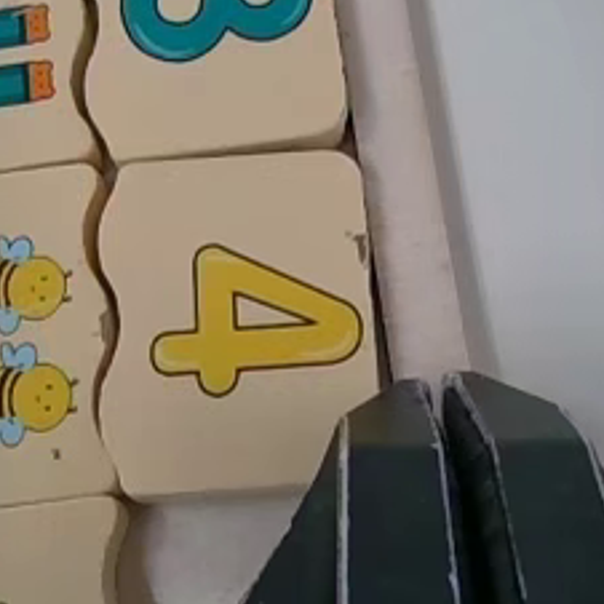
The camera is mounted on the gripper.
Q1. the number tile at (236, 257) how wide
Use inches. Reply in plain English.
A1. The width across the number tile at (236, 257) works out to 1 in.

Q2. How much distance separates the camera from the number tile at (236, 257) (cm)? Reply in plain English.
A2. The range from the camera to the number tile at (236, 257) is 11 cm.

